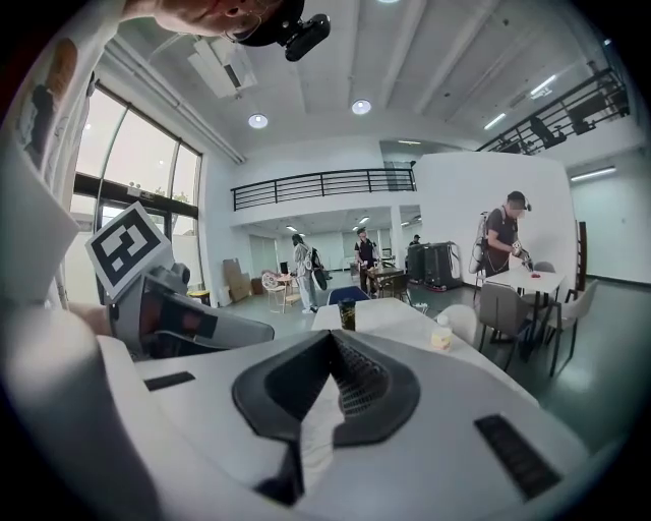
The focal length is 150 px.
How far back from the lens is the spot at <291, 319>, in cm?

272.6 centimeters

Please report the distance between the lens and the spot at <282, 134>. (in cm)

418.5 centimeters

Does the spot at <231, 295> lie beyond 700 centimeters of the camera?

No

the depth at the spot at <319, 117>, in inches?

160.2 inches

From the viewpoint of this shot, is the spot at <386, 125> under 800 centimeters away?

Yes

